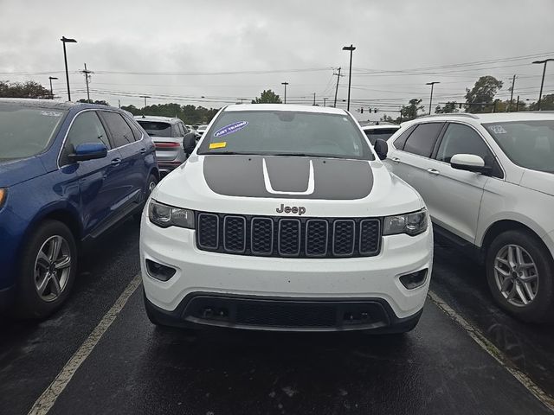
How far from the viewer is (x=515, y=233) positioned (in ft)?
11.0

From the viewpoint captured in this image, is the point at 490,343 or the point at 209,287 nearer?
the point at 209,287

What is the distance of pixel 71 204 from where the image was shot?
11.2ft

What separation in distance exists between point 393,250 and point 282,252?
0.68 m

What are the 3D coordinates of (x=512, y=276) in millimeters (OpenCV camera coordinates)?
(2037, 597, 3422)

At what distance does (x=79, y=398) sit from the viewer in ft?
7.47

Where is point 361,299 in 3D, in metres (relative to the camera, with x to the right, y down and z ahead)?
(0.49, 0.53, 2.28)

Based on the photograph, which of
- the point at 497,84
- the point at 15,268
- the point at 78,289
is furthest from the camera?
the point at 497,84

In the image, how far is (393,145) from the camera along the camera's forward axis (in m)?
6.05

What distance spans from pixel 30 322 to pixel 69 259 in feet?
1.84

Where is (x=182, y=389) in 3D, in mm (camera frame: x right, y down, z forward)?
(-573, 1102, 2387)

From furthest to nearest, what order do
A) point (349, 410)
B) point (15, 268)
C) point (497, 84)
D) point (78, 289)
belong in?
point (497, 84) → point (78, 289) → point (15, 268) → point (349, 410)

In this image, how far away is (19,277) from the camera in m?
2.80

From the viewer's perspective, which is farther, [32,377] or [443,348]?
[443,348]

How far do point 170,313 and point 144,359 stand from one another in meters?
0.55

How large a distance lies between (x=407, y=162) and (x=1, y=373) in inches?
193

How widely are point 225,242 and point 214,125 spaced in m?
1.91

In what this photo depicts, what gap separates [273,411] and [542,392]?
1677 millimetres

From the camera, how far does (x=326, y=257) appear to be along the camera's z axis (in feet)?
7.70

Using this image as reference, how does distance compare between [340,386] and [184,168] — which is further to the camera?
[184,168]

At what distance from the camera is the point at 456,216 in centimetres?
427

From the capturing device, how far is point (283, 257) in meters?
2.33

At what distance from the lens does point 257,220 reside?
2338 mm
